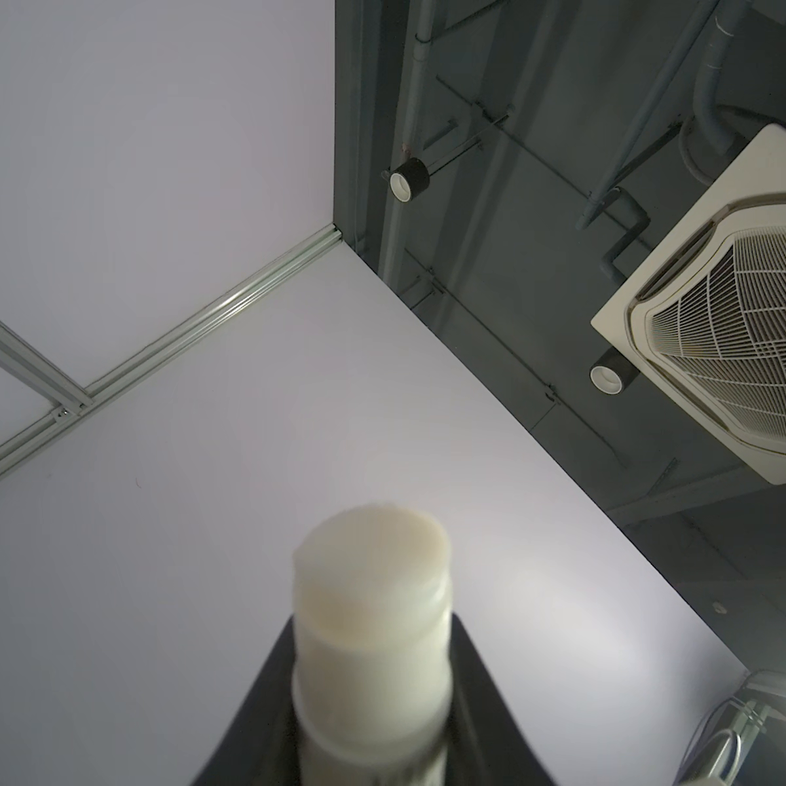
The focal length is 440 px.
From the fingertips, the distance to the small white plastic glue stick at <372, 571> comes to 39 mm.
